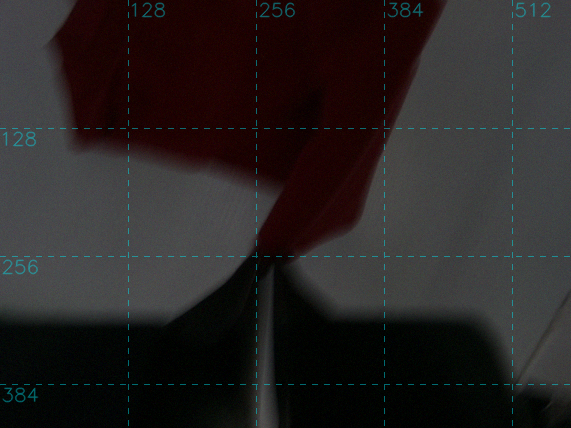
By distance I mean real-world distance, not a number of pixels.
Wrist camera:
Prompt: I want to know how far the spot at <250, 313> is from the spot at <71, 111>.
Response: 281mm

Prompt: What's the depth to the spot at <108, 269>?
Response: 324mm

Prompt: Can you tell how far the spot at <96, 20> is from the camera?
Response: 263mm

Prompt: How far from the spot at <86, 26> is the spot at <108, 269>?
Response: 204mm

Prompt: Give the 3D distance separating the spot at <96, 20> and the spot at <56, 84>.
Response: 63mm

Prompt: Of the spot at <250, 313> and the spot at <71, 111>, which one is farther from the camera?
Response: the spot at <71, 111>

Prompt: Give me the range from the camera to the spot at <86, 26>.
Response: 264mm

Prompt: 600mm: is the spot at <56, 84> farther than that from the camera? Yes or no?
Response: no

